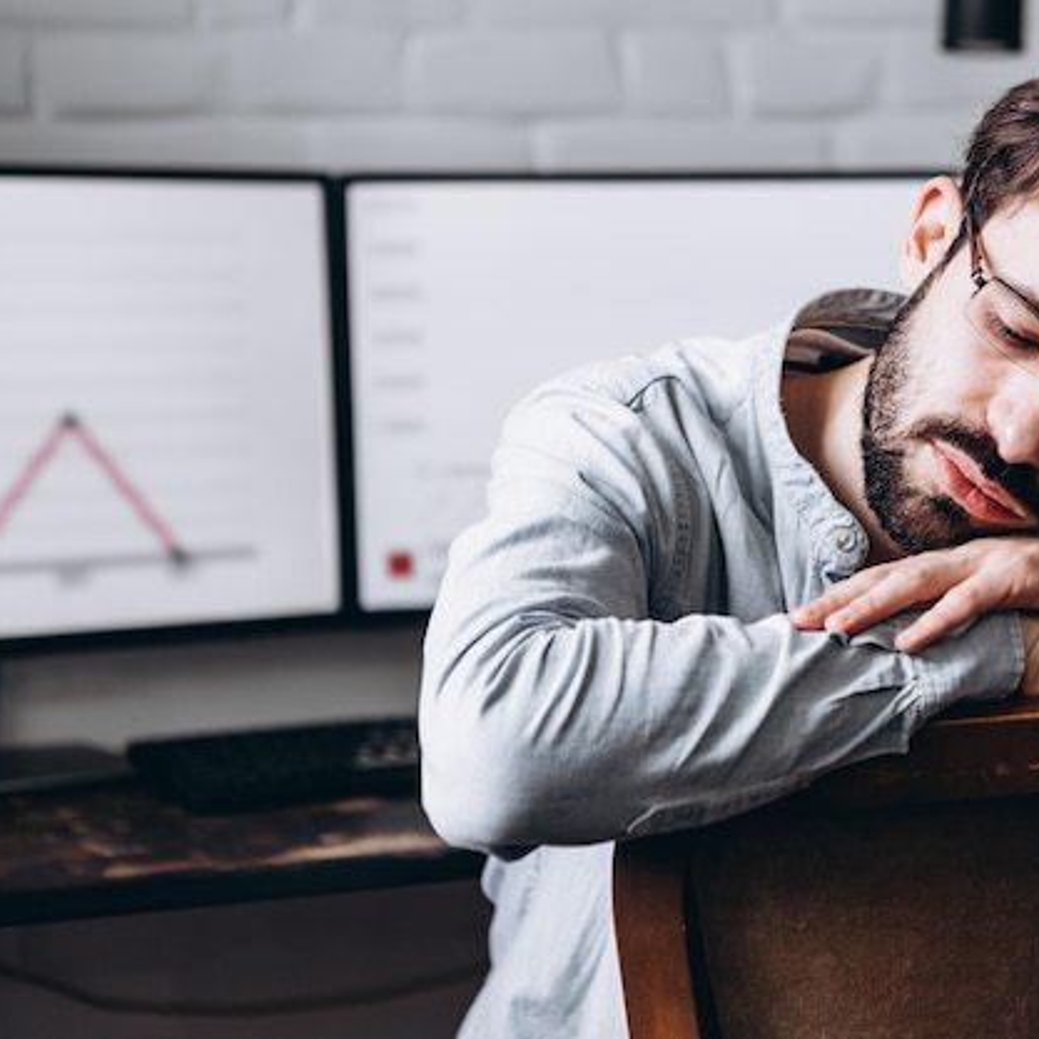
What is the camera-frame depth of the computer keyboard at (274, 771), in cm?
162.3
